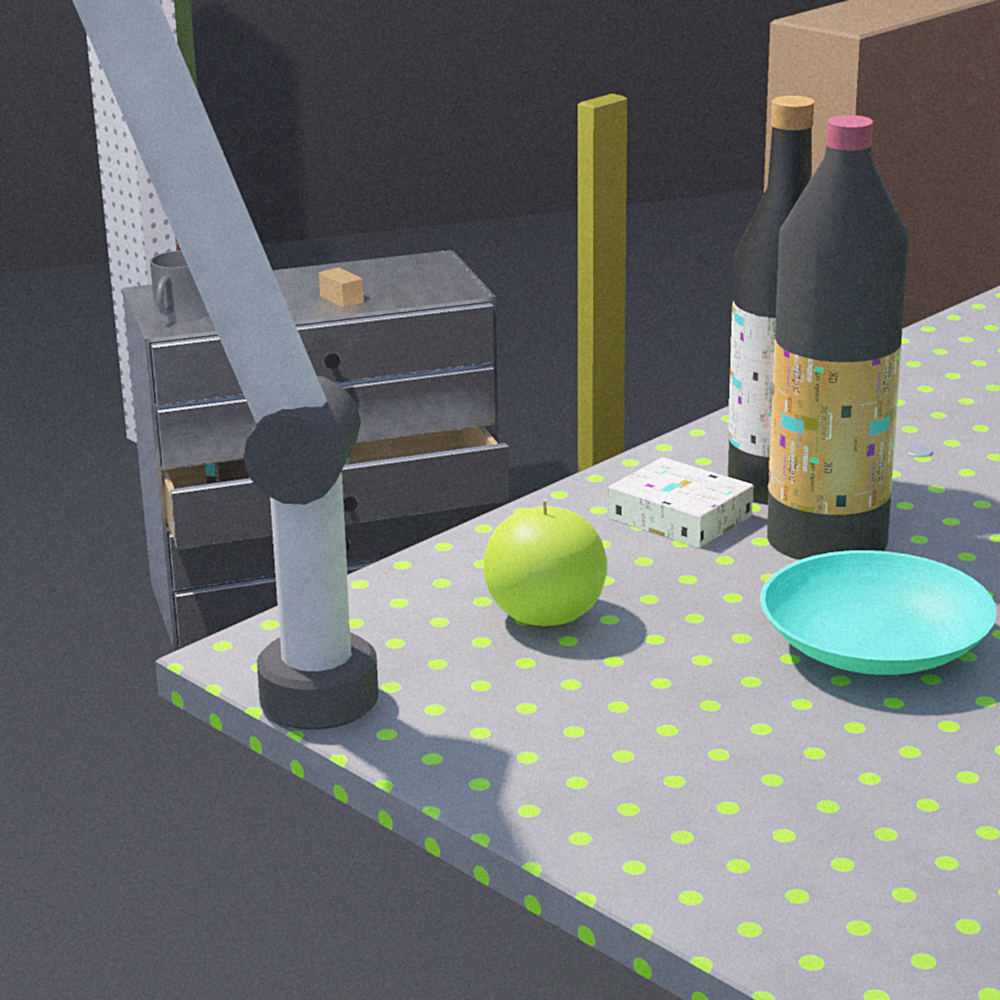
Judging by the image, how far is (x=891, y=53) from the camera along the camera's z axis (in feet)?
9.11

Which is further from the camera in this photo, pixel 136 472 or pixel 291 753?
pixel 136 472

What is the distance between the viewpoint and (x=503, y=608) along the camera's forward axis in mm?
1408

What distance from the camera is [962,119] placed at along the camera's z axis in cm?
294.7

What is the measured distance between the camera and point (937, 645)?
1382 mm

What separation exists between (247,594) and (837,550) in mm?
1769

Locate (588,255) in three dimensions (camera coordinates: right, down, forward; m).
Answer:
(0.141, -0.390, 3.350)

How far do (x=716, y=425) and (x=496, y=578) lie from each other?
398 mm

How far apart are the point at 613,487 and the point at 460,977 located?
3.459 feet

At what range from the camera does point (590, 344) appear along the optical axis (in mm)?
3411

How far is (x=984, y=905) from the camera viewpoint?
113.1cm

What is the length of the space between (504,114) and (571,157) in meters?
0.21

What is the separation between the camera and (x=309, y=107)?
15.829 feet

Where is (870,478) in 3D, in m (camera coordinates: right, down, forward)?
(0.260, -0.015, 1.476)

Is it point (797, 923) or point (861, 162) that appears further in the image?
point (861, 162)

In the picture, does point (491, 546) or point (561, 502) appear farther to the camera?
point (561, 502)

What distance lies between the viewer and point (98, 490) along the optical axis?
3.69 m
